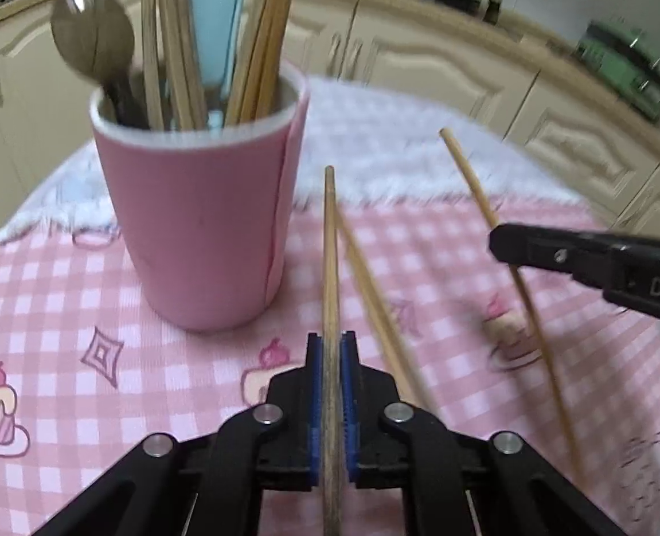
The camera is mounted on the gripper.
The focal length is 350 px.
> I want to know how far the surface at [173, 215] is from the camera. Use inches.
about 4 in
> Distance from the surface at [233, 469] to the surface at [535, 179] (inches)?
about 15 in
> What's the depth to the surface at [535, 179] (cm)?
about 32 cm
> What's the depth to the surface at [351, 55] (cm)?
about 67 cm
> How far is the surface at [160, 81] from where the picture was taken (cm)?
about 12 cm
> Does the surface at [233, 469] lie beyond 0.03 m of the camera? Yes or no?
yes
